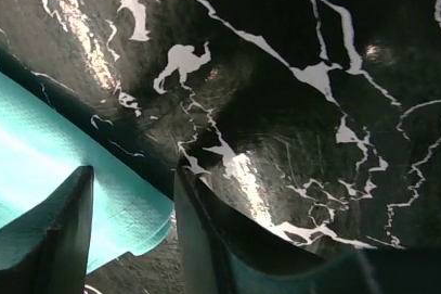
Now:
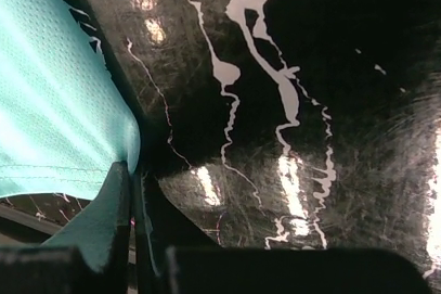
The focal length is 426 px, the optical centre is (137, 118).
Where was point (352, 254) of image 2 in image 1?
on the gripper
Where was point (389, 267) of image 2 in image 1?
on the gripper
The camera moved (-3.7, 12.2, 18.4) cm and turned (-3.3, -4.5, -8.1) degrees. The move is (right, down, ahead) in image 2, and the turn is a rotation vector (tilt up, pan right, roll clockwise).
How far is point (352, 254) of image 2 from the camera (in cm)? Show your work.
In image 1: it moves with the camera, so can't triangulate
Depth ~ 3.4 cm
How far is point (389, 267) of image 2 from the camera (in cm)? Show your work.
In image 1: it moves with the camera, so can't triangulate
Depth ~ 3.3 cm
